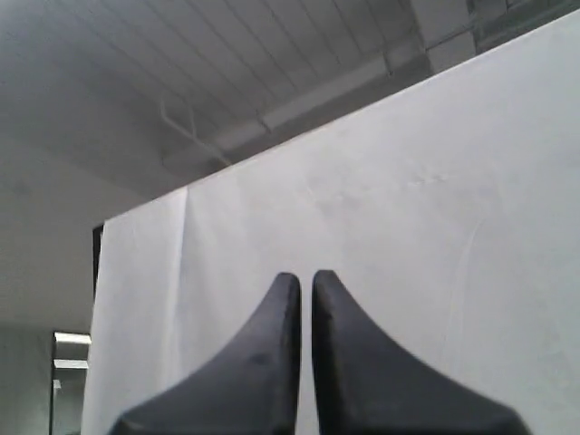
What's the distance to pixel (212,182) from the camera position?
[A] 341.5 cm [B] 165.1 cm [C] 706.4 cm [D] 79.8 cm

D

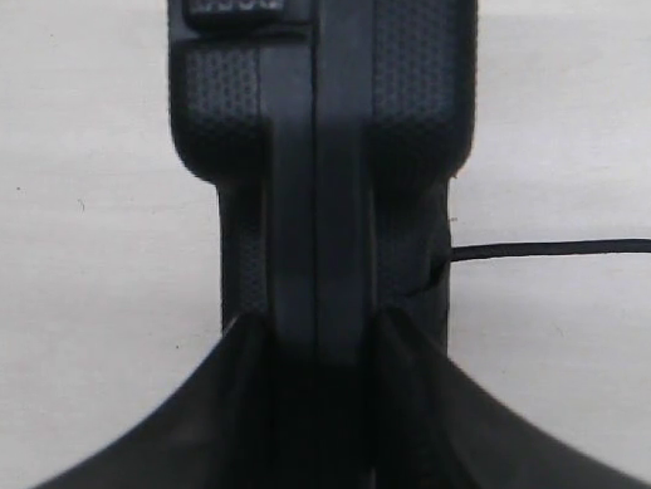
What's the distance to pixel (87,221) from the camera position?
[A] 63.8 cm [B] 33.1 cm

B

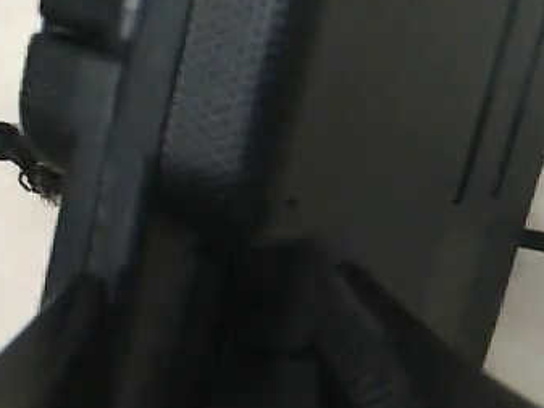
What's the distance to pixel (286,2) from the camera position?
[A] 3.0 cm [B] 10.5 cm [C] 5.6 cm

B

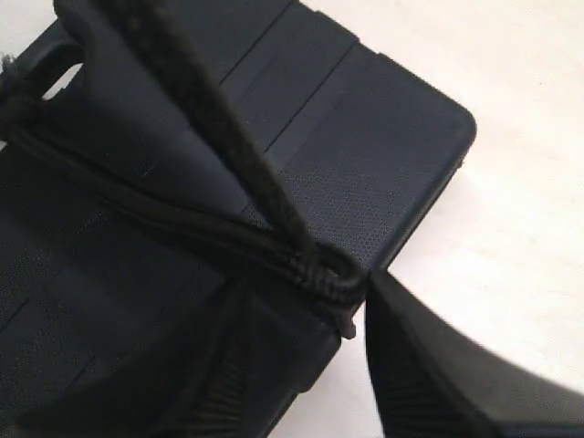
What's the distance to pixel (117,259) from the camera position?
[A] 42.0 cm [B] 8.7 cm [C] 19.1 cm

C

